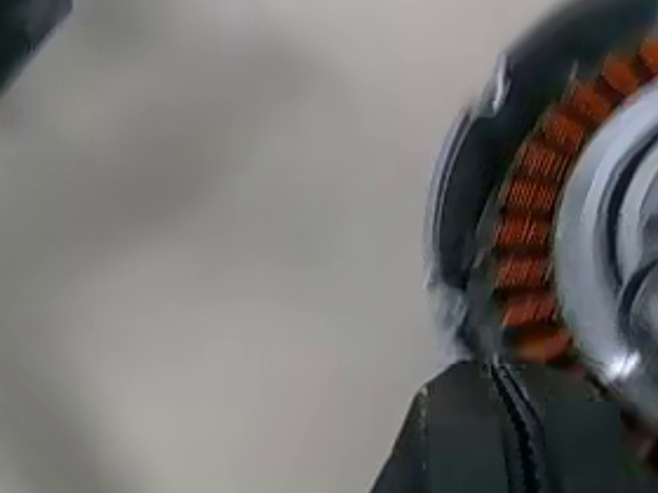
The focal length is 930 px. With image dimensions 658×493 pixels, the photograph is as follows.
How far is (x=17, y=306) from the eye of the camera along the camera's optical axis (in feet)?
0.585

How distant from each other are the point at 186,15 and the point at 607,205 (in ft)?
0.350

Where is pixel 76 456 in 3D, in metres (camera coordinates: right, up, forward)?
(-0.044, -0.037, 0.162)

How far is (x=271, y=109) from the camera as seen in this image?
181 millimetres

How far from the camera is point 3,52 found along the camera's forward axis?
0.145 metres

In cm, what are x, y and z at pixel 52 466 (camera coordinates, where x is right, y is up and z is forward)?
(-4.8, -3.9, 16.3)

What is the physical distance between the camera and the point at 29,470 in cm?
16.4

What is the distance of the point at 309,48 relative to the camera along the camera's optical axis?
0.185 meters

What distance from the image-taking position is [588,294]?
12.3 cm

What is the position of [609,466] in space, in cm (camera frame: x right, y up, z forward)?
(2.2, -1.7, 7.0)

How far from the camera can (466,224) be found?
0.132 metres

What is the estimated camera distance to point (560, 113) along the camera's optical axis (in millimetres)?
136

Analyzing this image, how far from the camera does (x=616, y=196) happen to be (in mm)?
128
